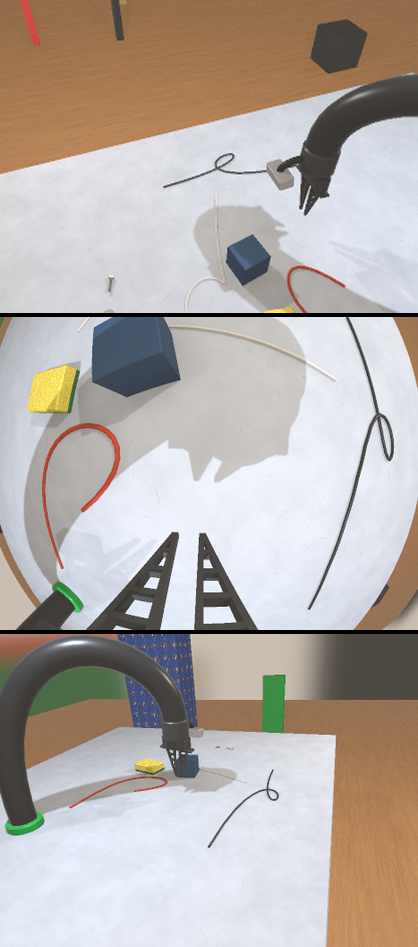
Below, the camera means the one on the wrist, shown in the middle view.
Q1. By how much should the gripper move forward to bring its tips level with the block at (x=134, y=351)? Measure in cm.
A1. 1.2 cm

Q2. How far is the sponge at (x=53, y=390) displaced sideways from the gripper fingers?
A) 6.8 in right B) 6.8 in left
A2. B)

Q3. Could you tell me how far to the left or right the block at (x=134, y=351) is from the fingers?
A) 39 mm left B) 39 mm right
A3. A)

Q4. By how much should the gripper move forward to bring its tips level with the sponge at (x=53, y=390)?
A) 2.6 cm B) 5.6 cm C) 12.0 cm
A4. B)

